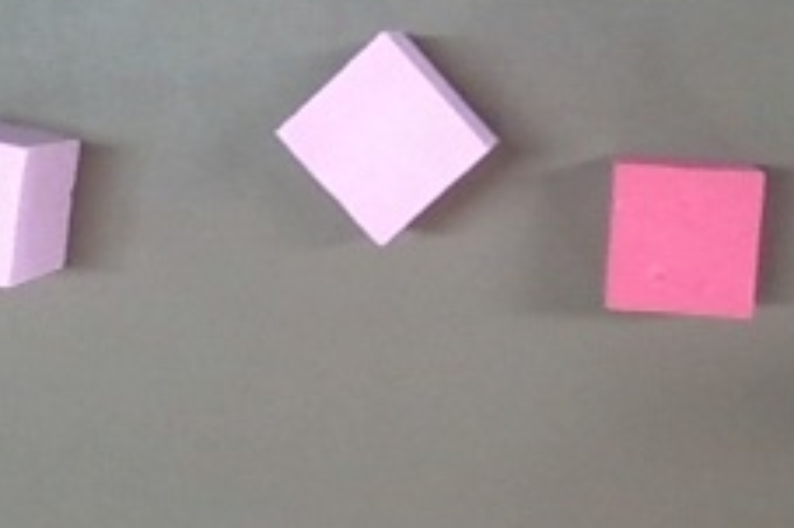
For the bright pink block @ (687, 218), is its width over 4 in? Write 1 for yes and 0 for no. 0
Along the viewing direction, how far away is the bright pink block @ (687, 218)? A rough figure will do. 21 in or so.
